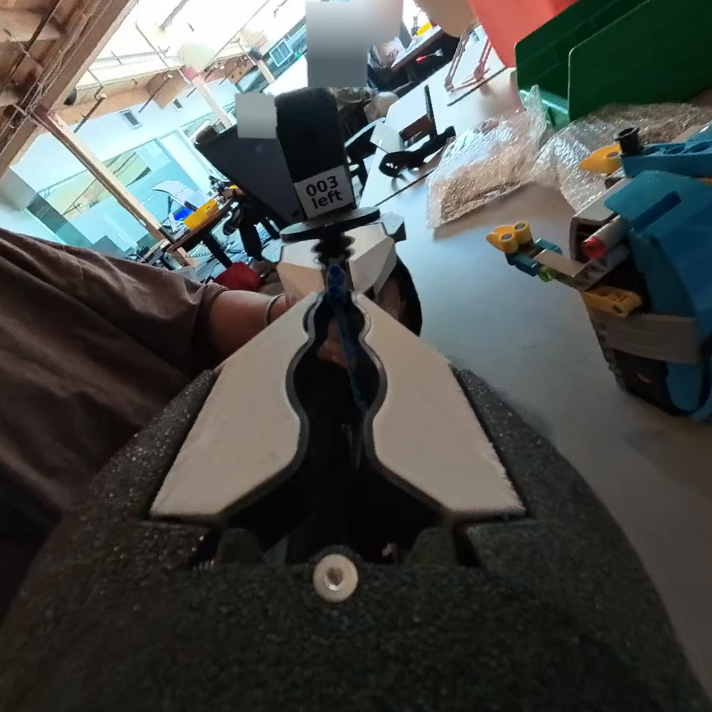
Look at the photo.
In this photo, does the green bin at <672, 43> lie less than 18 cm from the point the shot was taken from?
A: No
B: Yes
A
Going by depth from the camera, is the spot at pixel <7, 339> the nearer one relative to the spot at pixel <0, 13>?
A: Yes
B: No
A
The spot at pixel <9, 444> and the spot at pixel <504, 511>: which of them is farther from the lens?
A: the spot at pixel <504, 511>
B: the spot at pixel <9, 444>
B
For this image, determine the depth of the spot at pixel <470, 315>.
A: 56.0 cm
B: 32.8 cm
B
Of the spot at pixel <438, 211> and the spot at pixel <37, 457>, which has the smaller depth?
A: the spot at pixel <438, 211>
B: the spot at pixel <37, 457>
B
